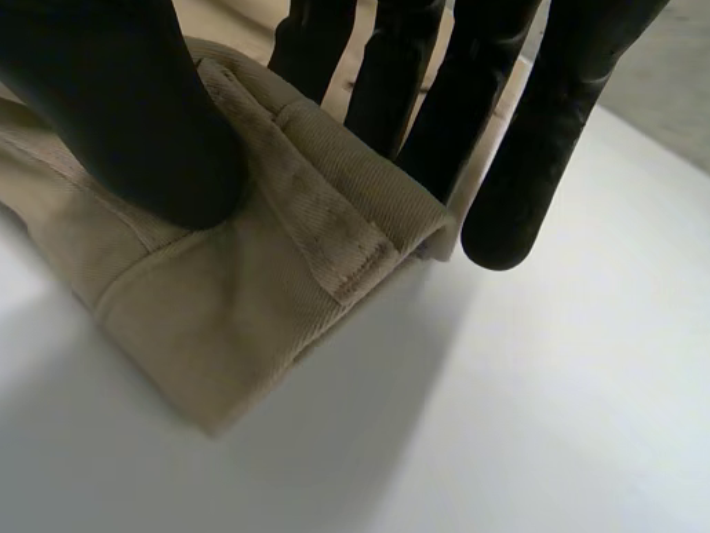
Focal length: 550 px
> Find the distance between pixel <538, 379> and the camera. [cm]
Its depth is about 19.0 centimetres.
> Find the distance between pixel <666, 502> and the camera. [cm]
Its depth is about 18.5 centimetres.
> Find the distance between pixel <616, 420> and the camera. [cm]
Its depth is about 19.6 centimetres.
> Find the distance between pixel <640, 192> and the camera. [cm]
Its depth is about 42.3 centimetres.
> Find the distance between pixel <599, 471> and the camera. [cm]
Its depth is about 17.8 centimetres.
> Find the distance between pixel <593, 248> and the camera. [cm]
Its depth is about 28.7 centimetres.
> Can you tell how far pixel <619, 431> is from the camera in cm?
Roughly 19.3 centimetres from the viewpoint.
